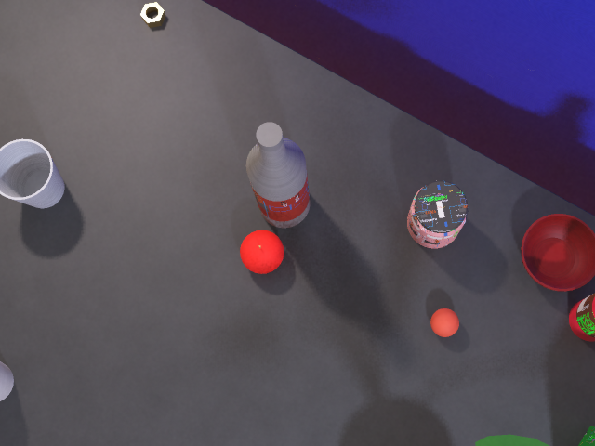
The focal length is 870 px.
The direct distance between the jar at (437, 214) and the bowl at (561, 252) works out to 0.22 m.
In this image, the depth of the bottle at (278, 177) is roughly 1.07 m.
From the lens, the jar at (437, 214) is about 1.16 m away.
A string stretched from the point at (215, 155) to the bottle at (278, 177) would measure 0.26 m.
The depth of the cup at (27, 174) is 1.29 m.
